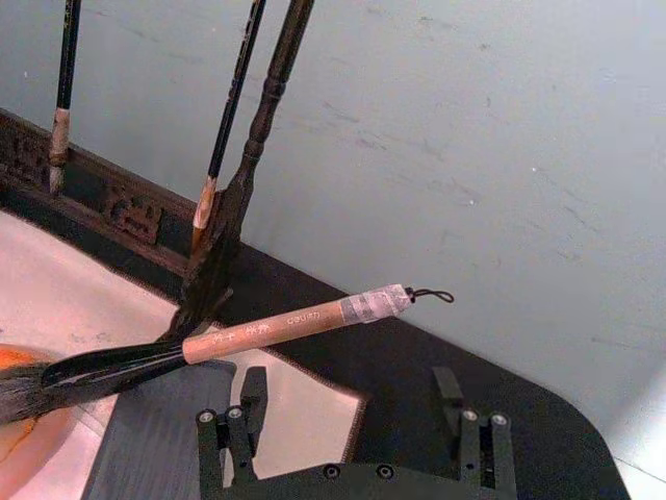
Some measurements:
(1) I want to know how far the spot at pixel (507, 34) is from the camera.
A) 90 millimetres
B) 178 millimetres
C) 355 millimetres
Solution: C)
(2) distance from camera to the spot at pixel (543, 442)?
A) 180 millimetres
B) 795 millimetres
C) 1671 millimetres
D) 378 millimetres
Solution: D)
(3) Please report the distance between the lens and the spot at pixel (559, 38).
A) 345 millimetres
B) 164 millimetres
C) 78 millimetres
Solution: A)
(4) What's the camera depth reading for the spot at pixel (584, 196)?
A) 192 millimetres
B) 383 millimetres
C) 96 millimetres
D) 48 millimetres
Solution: B)
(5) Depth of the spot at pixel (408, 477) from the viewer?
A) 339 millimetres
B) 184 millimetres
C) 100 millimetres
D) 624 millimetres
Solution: C)
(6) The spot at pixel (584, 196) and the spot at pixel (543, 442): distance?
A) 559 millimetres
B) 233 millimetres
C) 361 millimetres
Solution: B)
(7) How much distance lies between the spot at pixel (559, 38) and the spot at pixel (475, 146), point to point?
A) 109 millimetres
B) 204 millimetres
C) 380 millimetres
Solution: A)
